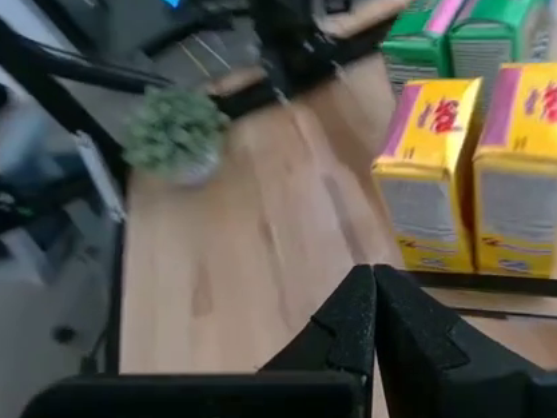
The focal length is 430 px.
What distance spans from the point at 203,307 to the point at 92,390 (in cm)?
54.3

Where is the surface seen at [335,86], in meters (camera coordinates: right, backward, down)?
(0.099, -0.733, -0.210)

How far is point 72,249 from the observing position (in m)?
1.514

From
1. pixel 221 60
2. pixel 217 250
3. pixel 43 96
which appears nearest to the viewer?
pixel 217 250

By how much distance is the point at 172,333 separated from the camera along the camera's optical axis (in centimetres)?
56.0

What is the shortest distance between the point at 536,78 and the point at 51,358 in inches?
85.07

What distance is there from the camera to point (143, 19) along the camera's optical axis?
3.653 ft

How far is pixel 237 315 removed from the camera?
0.532 metres

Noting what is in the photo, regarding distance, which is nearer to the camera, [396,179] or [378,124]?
[396,179]

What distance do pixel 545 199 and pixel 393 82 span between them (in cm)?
14.6

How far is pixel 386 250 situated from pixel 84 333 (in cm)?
179.4

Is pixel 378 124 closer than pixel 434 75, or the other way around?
pixel 434 75

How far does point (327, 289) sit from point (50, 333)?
6.293 ft

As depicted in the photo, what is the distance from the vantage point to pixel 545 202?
18.2 cm

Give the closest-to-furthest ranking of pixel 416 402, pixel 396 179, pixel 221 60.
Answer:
1. pixel 416 402
2. pixel 396 179
3. pixel 221 60

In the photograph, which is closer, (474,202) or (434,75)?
(474,202)

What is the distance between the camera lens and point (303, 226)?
22.58 inches

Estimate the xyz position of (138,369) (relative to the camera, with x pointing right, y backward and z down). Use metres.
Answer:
(-0.167, -0.548, 0.194)

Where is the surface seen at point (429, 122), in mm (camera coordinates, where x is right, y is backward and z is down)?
(76, -209, -44)

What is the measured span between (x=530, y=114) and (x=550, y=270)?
9.3cm

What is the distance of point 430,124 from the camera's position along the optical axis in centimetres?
20.8

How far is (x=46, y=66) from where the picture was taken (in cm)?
67.7

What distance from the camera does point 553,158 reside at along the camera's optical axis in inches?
6.59
